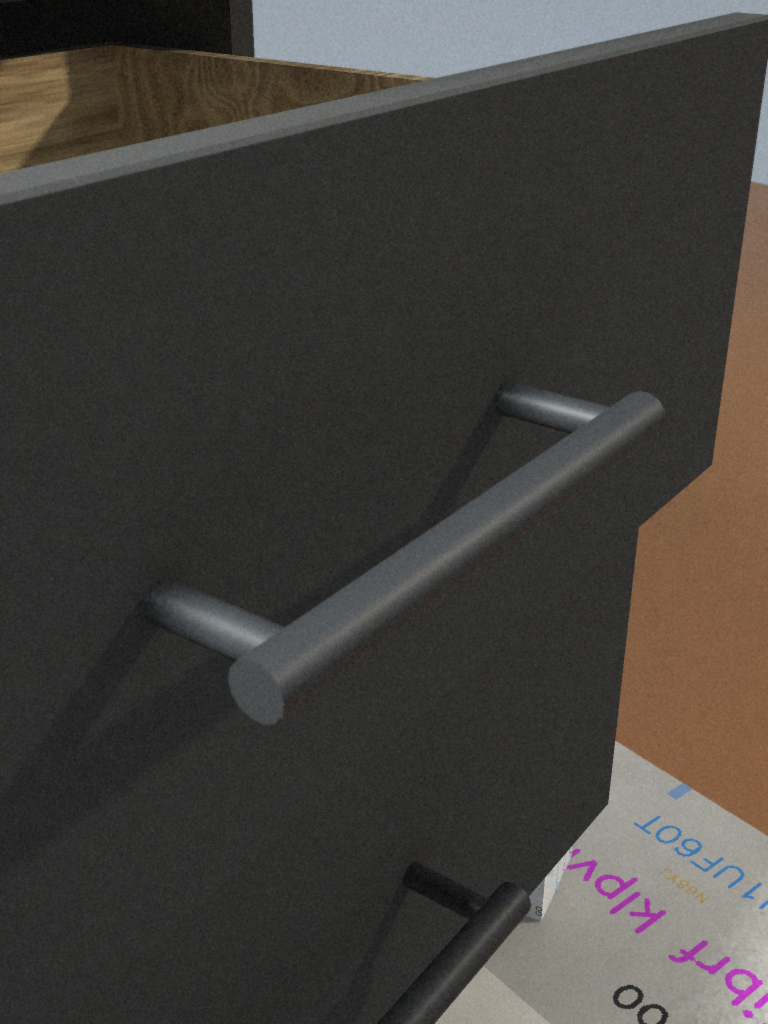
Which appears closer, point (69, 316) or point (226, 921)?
point (69, 316)

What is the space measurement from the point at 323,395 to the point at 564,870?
0.545m

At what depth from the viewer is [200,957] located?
0.291m

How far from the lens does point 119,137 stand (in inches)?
20.26

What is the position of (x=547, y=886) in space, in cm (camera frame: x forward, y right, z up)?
(67.6, 8.8, -20.2)

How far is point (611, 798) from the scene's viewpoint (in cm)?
77.0

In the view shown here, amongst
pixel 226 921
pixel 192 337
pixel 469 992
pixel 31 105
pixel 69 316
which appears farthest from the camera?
pixel 469 992

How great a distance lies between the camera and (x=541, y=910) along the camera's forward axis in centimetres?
67.6

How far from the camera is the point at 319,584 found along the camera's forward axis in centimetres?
24.6

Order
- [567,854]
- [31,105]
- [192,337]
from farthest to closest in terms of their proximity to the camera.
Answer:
[567,854], [31,105], [192,337]

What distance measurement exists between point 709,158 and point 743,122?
0.023 m

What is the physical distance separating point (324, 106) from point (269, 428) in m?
0.058

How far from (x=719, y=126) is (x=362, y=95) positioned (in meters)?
0.153

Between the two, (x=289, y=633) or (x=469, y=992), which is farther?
(x=469, y=992)

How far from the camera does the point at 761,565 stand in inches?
91.02

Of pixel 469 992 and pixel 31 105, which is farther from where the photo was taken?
pixel 469 992

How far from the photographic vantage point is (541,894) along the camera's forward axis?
67.1 centimetres

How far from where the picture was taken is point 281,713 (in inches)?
7.21

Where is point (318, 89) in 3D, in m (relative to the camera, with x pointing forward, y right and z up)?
(0.446, -0.023, 0.151)

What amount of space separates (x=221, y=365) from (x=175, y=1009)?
16.4 cm

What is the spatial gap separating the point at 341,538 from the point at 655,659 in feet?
6.108

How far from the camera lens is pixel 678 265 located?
34.9cm

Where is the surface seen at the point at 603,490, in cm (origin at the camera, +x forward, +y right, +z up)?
(35.0, 6.1, 0.6)
